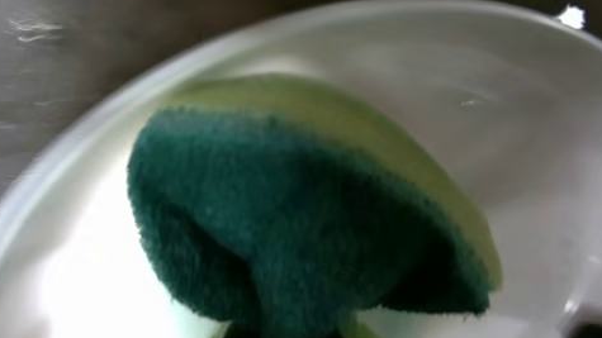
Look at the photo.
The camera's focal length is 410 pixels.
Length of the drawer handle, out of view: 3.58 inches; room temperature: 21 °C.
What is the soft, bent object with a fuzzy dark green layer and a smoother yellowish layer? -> It looks like a kitchen sponge with a scouring side.
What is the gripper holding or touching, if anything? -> The gripper's fingers can't be clearly seen, so the photo doesn't show for certain whether it is holding or touching anything.
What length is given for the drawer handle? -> The drawer handle's length is given as 3.58 inches.
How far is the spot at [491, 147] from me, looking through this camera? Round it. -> It's 11 cm away.
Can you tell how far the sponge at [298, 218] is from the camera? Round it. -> 8 cm, roughly.
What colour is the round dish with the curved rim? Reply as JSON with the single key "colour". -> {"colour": "white"}
